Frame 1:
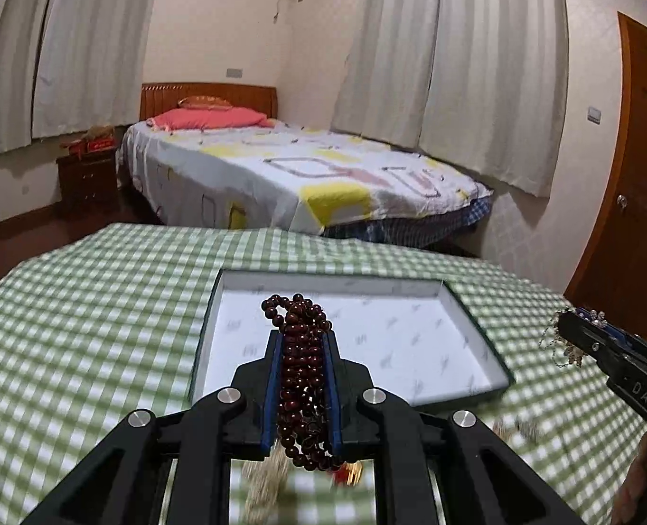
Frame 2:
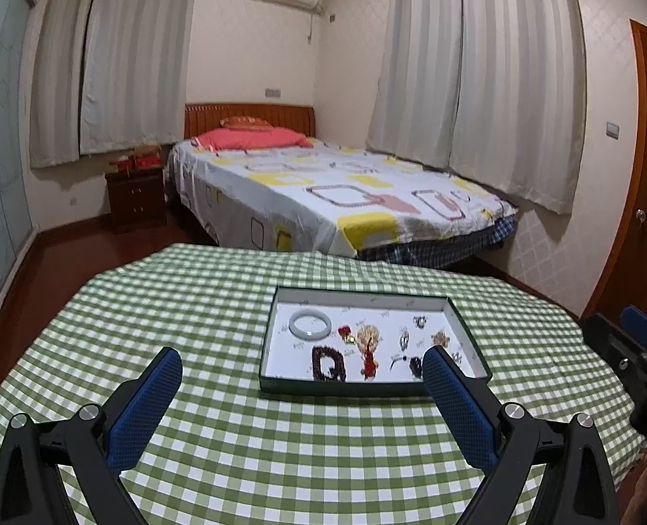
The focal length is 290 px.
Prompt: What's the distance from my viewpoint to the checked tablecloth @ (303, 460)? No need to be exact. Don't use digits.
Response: twenty-seven centimetres

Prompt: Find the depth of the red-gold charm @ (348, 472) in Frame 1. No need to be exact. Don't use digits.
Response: nineteen centimetres

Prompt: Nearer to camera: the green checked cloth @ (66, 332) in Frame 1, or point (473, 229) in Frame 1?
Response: the green checked cloth @ (66, 332) in Frame 1

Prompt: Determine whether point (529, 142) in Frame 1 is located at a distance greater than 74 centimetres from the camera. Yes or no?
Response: yes

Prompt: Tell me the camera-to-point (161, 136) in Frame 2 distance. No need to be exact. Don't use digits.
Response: one hundred ninety-six centimetres

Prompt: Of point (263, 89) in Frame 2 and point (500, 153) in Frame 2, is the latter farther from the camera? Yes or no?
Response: no

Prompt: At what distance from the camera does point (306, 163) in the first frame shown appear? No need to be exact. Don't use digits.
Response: eighty-seven centimetres

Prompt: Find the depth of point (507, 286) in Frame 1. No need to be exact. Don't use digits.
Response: fifty-three centimetres

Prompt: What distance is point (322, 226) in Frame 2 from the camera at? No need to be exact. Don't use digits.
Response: seventy-six centimetres

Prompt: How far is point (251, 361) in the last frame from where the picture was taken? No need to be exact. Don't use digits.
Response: thirty-nine centimetres

